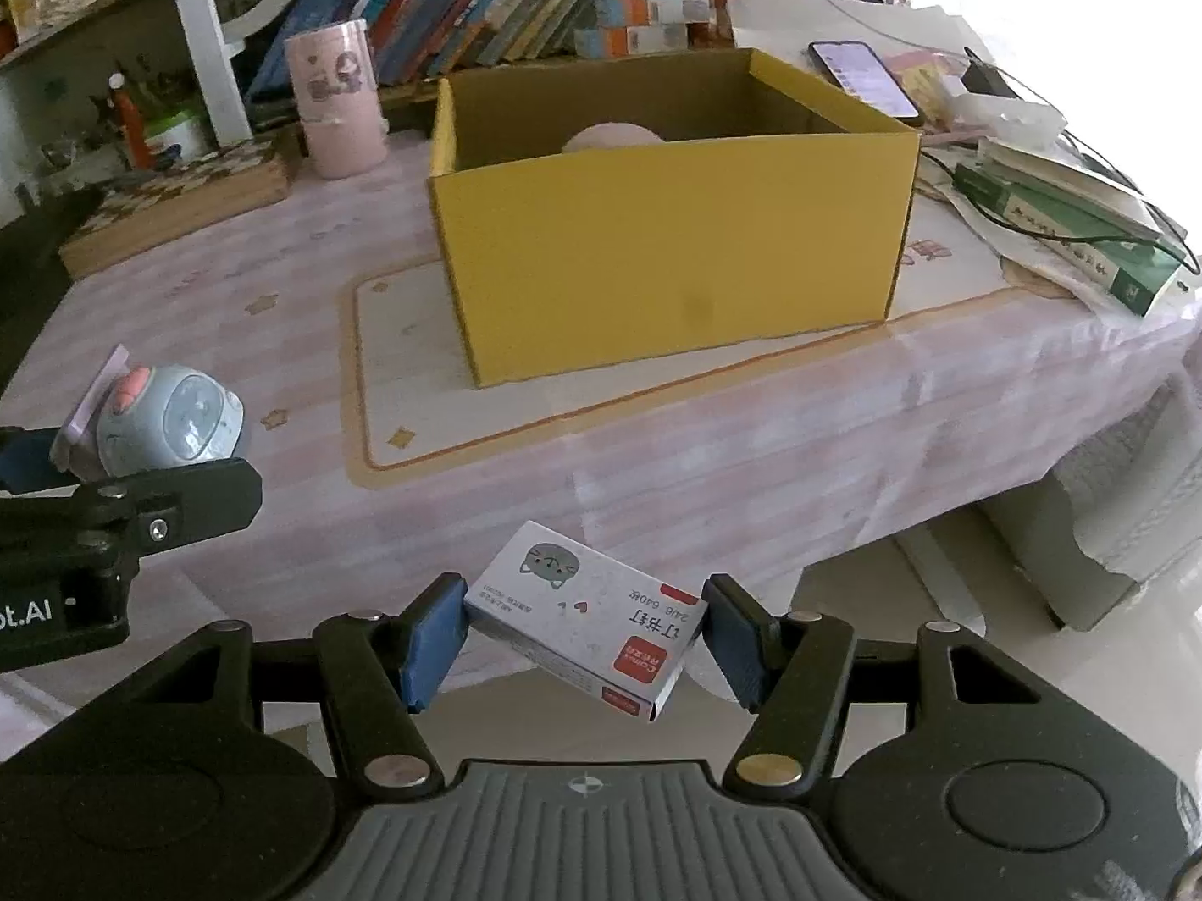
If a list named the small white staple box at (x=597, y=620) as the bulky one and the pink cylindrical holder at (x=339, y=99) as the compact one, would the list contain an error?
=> yes
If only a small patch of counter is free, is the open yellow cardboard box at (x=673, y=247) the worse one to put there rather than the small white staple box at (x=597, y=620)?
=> yes
